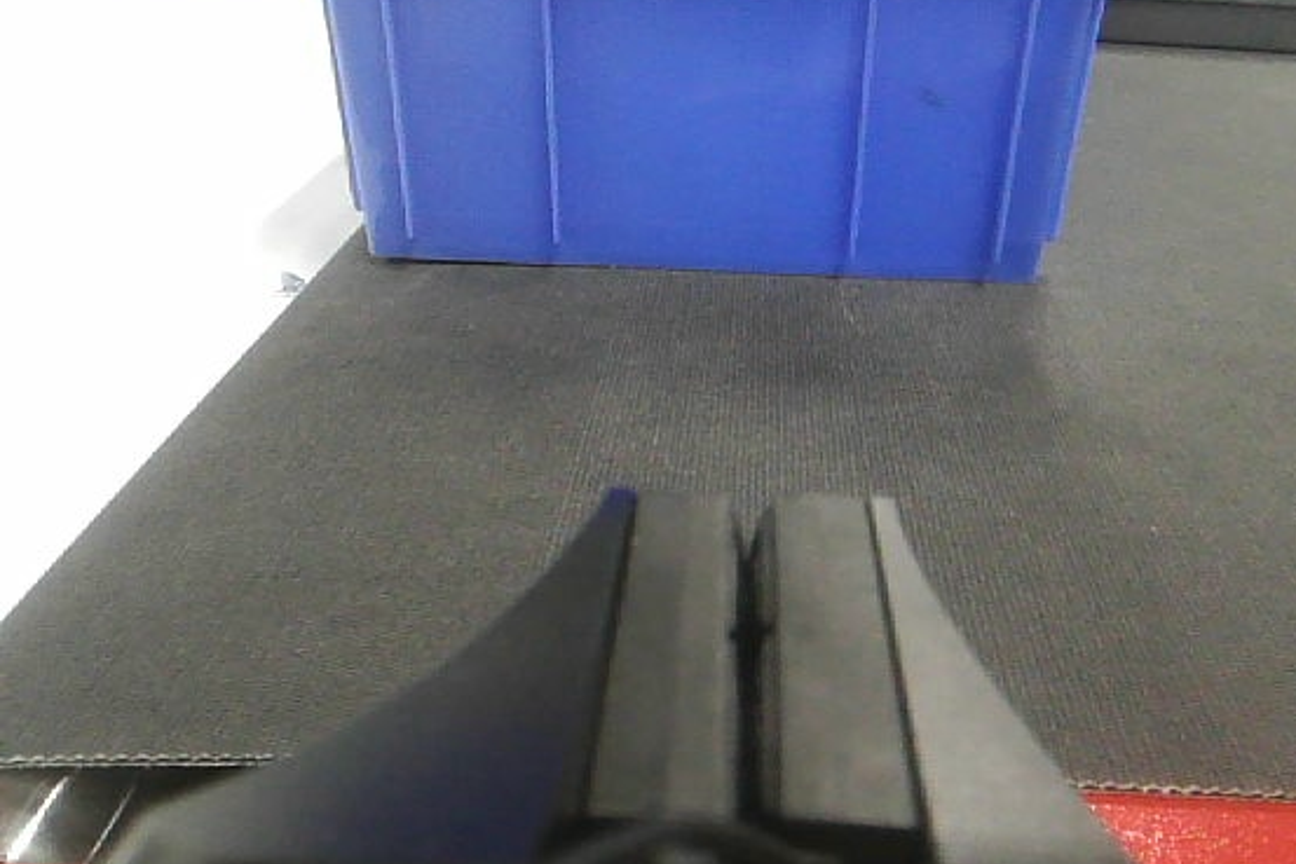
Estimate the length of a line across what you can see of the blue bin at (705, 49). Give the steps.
Real span ≈ 31.8 cm
Edges: (334, 36), (1089, 63)
Span in the image = √((1089 - 334)² + (63 - 36)²) = 755 px
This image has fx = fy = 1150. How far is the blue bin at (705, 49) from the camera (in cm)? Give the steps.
Distance = focal length × real span / span in the image = 1150 × 31.8 / 755 = 48.4 cm
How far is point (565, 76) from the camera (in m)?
0.490
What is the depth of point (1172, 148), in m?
0.761
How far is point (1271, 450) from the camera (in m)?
0.407
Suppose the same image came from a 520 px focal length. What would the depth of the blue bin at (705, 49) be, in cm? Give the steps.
Distance = focal length × real span / span in the image = 520 × 31.8 / 755 = 21.9 cm
